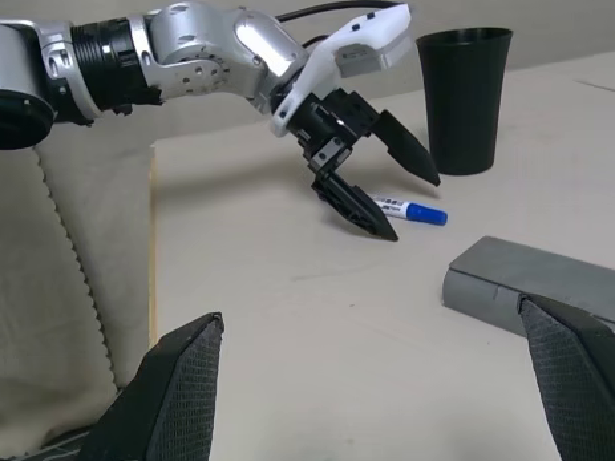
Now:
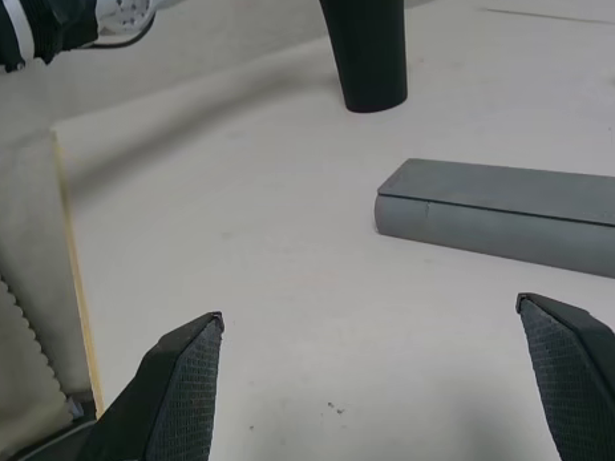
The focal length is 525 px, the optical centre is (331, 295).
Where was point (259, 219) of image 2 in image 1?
[330, 270]
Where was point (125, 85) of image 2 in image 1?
[224, 108]
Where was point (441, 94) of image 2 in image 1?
[528, 168]
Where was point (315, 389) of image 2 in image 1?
[358, 459]
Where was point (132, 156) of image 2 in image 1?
[220, 184]
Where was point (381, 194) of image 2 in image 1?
[452, 269]
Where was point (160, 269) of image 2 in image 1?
[229, 304]
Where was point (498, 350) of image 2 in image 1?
[548, 454]
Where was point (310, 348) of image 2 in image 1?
[359, 415]
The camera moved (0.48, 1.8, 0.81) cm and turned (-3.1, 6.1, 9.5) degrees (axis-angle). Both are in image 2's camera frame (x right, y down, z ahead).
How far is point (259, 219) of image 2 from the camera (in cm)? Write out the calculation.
Same point in image 1: (330, 270)
Lens distortion: small
Without the rotation = (330, 270) rotated by (3.1, -6.1, -9.5) degrees = (267, 246)
Shift in y = 246 - 219 = 27 px
Pixels from centre = 246 - 295 = -49 px
Depth = (focal length * move down - pixels from centre * move ahead) / shift = (525 * 1.8 - (-49) * 0.81) / 27 = (945 - (-39.69)) / 27 = 984.69 / 27 = 36.5 cm
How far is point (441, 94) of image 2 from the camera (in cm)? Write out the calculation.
Same point in image 1: (528, 168)
Lens distortion: small
Without the rotation = (528, 168) rotated by (3.1, -6.1, -9.5) degrees = (444, 116)
Shift in y = 116 - 94 = 22 px
Pixels from centre = 116 - 295 = -179 px
Depth = (focal length * move down - pixels from centre * move ahead) / shift = (525 * 1.8 - (-179) * 0.81) / 22 = (945 - (-144.99)) / 22 = 1089.99 / 22 = 49.5 cm
